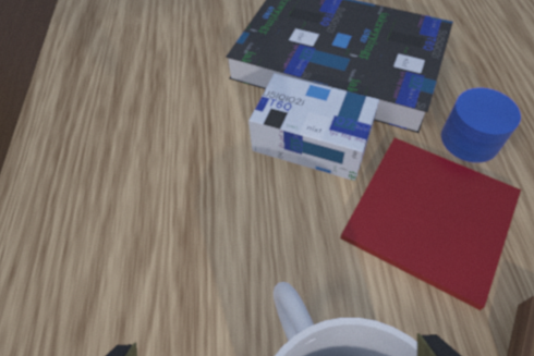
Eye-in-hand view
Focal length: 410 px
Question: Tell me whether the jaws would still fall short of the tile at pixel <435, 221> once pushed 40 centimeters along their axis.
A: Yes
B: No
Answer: B

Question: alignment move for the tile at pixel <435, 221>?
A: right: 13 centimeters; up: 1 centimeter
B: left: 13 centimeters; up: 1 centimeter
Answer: A

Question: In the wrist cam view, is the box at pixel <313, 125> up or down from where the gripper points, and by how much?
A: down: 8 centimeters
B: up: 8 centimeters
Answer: B

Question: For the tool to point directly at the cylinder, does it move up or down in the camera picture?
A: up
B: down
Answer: A

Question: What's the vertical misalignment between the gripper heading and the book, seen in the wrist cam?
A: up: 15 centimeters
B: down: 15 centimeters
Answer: A

